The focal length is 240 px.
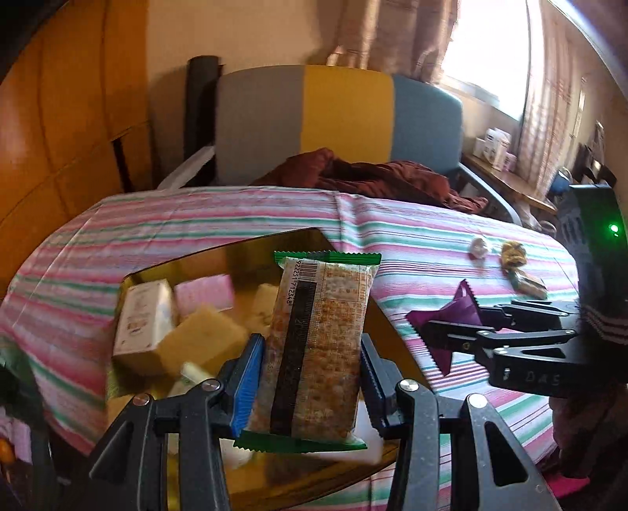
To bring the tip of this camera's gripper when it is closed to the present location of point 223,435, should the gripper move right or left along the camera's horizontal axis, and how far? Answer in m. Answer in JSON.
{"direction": "left", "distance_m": 0.028}

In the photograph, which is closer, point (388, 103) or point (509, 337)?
point (509, 337)

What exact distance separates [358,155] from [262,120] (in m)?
0.42

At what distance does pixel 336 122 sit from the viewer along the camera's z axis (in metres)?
0.83

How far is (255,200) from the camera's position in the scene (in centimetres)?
47.5

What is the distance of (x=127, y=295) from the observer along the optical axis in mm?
224

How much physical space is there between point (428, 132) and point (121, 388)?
3.984 ft

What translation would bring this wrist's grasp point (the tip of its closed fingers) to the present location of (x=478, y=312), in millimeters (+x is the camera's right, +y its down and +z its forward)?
(132, -6, 22)

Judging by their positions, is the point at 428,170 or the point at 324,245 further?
the point at 428,170

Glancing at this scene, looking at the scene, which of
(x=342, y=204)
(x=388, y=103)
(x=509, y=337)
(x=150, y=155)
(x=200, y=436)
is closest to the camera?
(x=200, y=436)

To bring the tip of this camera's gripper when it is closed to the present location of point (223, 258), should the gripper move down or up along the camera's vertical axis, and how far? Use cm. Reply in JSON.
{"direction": "up", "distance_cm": 5.5}

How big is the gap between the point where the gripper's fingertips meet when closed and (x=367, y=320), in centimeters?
13.5

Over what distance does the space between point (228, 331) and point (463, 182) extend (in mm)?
1509

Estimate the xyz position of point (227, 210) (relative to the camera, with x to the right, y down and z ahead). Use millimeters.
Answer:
(-161, -128, 448)

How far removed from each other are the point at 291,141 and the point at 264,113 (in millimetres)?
171

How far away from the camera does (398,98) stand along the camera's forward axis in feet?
2.51

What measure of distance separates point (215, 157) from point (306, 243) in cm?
85.0

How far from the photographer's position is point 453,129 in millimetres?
814

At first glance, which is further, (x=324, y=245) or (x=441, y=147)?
(x=441, y=147)

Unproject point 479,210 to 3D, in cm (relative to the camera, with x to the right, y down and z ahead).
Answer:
(54.6, -20.6, 61.3)

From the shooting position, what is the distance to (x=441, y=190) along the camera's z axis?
1.957 ft

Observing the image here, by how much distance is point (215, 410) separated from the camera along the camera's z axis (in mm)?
70

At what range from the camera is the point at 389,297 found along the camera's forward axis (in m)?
0.31

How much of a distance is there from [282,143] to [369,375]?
3.243ft

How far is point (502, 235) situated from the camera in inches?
18.35

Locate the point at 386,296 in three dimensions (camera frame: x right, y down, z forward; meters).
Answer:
(0.103, 0.028, 0.307)

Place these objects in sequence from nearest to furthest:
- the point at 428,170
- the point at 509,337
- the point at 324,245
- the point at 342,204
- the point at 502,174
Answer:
1. the point at 509,337
2. the point at 324,245
3. the point at 342,204
4. the point at 428,170
5. the point at 502,174
